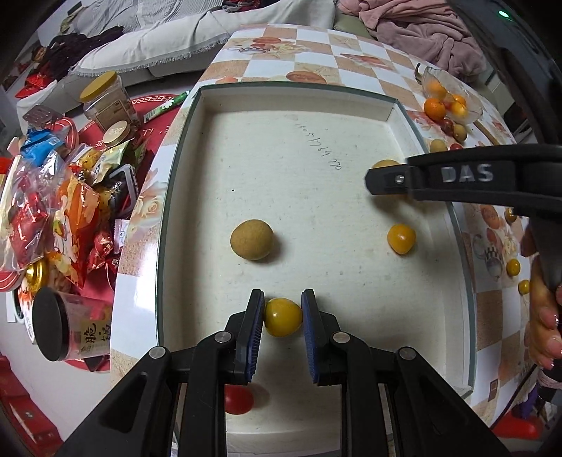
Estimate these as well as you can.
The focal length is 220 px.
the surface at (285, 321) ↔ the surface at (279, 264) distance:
4.3 cm
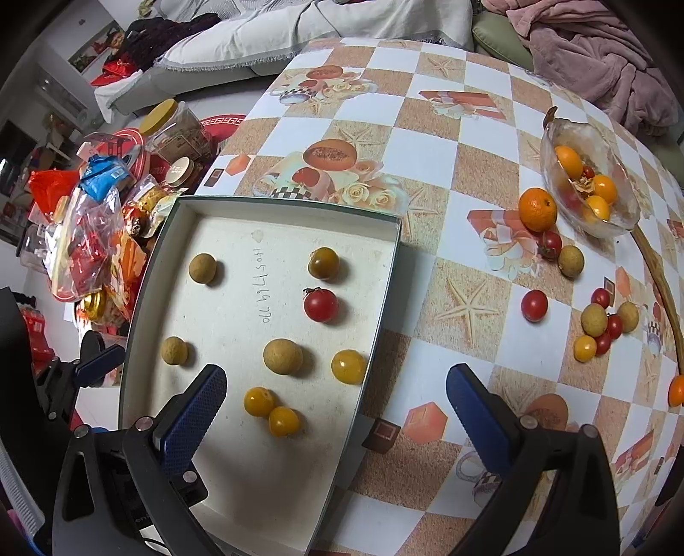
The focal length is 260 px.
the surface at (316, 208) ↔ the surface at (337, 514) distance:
23.8 cm
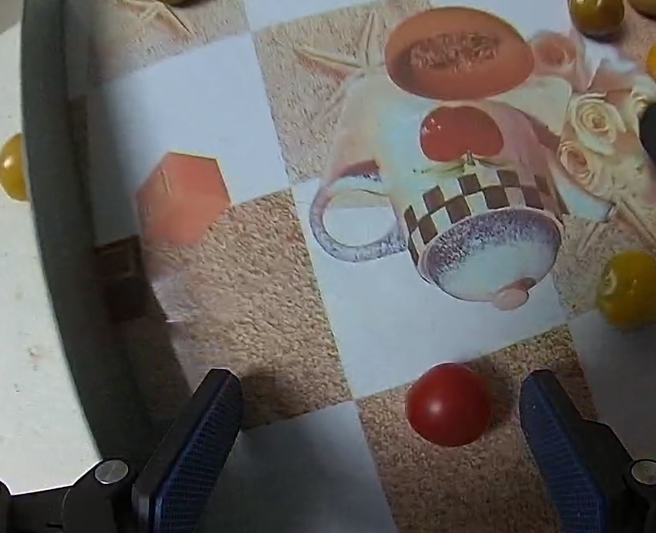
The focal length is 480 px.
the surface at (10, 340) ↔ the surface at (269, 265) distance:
9.3 cm
